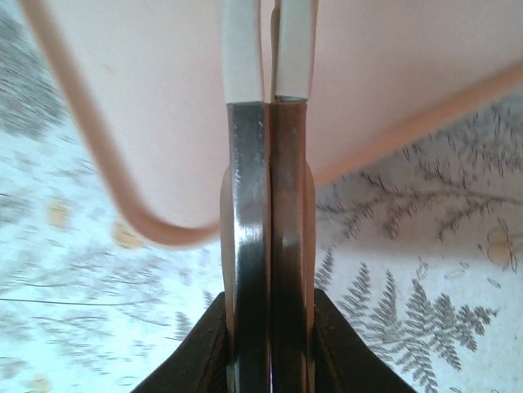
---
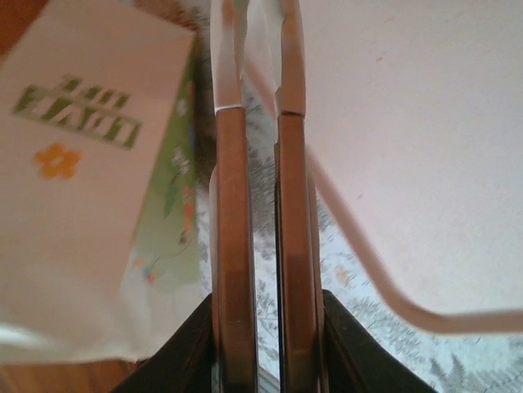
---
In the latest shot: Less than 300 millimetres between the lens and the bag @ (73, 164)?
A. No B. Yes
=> B.
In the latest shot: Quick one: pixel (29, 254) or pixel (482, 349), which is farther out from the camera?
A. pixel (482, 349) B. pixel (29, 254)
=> A.
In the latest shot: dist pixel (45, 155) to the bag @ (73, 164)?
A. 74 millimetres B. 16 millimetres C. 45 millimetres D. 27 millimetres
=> B.
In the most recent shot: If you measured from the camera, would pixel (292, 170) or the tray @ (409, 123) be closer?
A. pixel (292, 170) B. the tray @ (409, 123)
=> A.
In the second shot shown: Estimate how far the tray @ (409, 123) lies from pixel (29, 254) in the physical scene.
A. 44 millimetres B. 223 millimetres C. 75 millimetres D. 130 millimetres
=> B.
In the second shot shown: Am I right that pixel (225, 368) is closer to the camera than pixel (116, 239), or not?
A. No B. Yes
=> B.
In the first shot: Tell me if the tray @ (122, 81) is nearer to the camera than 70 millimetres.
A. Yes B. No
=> B.
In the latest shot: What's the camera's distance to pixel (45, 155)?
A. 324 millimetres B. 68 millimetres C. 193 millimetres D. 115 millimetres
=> C.
